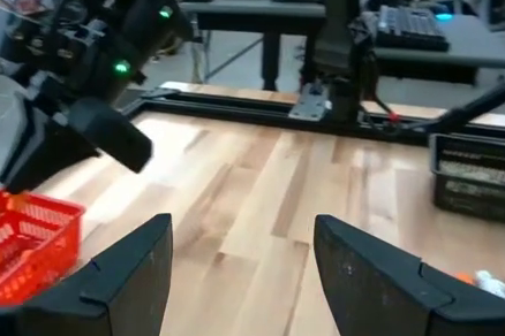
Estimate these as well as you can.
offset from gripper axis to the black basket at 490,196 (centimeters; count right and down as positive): (29, 11)
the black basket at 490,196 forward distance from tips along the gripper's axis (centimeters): 27
